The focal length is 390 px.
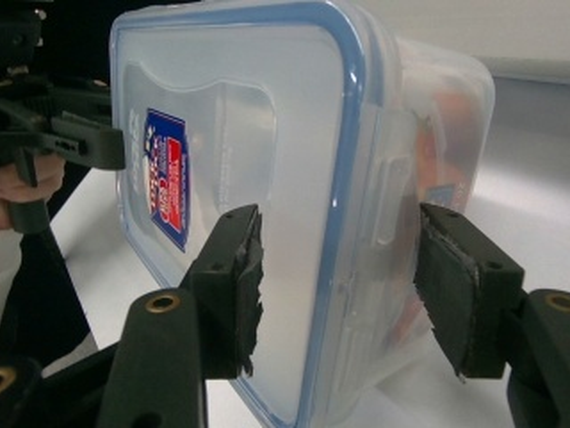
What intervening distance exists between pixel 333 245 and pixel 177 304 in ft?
0.11

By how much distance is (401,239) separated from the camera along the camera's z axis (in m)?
0.09

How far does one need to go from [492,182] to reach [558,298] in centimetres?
11.2

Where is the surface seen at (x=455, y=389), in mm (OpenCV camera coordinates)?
(63, 65, 139)

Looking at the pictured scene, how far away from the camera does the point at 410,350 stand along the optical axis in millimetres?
146

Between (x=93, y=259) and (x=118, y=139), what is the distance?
184 mm

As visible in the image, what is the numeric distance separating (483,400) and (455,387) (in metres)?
0.01

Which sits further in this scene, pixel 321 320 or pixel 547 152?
pixel 547 152

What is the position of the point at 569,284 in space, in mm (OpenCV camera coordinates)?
(101, 25, 131)

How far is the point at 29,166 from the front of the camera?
0.778ft

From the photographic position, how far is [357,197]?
8.0 cm

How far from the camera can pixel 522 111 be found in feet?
0.56

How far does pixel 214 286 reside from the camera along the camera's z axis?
6.9 cm

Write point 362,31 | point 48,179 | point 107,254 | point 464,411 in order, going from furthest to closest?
point 107,254 → point 48,179 → point 464,411 → point 362,31

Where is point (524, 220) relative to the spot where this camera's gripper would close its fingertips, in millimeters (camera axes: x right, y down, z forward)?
(81, -4, 38)

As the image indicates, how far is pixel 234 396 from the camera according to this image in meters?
0.20

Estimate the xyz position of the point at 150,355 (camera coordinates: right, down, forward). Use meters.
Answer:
(-0.018, 0.019, 0.054)

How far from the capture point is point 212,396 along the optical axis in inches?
8.12

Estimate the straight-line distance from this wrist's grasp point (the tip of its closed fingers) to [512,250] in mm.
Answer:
84

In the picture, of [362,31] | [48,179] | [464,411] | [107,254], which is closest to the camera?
[362,31]

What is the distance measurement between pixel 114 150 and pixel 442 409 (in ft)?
0.66

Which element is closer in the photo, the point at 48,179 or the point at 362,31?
the point at 362,31

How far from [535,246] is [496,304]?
9.5 cm

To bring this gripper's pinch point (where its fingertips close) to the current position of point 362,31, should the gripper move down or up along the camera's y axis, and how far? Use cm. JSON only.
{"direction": "up", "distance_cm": 4.3}

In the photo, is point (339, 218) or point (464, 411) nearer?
point (339, 218)

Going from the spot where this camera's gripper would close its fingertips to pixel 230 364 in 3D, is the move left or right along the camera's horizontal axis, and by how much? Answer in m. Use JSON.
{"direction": "left", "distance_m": 0.025}

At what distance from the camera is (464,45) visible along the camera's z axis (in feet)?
0.64
